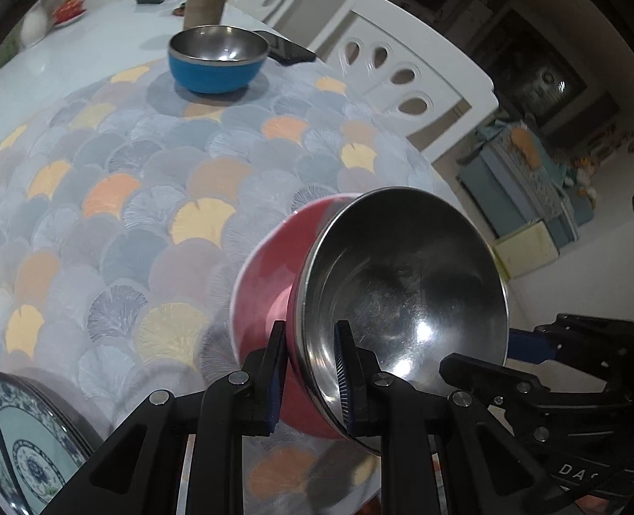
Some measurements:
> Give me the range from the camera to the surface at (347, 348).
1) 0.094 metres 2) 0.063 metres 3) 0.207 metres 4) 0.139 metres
1
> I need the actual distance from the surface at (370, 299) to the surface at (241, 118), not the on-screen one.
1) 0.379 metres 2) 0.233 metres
2
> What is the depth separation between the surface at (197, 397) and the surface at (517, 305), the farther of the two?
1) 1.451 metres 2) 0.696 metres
1
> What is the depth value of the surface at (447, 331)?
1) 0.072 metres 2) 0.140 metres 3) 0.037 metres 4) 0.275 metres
2
